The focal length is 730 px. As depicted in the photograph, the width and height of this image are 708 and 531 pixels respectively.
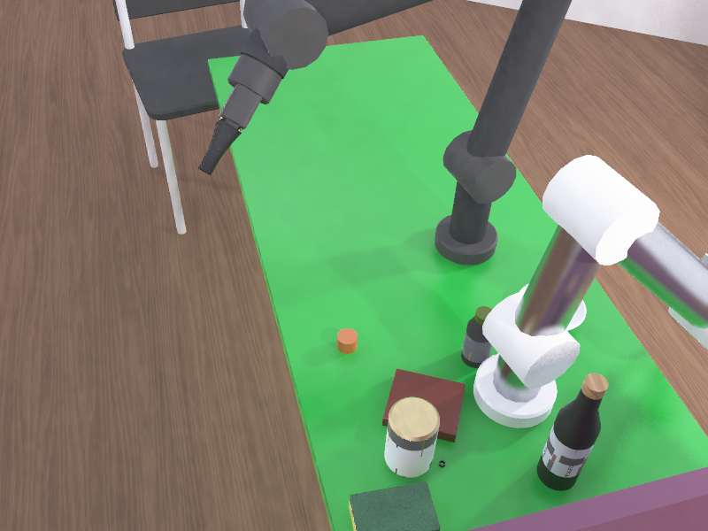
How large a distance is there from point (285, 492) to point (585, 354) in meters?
0.82

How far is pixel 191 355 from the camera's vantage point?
78.72 inches

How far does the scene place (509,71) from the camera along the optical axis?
117.5 centimetres

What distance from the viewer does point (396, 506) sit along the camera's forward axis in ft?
3.34

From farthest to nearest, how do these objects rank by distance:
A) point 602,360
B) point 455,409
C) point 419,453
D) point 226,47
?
point 226,47 > point 602,360 > point 455,409 > point 419,453

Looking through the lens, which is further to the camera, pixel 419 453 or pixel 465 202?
pixel 465 202

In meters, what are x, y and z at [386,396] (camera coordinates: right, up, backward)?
(0.053, -0.215, -1.194)

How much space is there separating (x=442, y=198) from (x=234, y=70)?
2.121ft

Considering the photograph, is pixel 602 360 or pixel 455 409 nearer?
pixel 455 409

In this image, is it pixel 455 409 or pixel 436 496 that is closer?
pixel 436 496

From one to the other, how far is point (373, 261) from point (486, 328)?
0.36m

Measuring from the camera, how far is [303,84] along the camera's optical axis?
6.133ft

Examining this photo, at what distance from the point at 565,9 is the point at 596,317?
54.6 cm

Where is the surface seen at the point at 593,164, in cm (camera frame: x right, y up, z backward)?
(30.9, 13.1, -93.8)

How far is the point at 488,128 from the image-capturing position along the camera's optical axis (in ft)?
4.06

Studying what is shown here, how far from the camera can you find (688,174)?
264.1 centimetres

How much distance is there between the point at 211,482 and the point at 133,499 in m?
0.18

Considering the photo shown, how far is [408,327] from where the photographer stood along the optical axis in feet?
4.26

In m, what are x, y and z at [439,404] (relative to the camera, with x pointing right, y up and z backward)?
(0.136, -0.221, -1.159)

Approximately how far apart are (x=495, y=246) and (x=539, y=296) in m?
0.41

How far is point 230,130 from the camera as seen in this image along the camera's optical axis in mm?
1025

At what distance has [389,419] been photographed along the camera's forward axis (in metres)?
1.04

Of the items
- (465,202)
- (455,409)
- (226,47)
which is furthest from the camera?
(226,47)
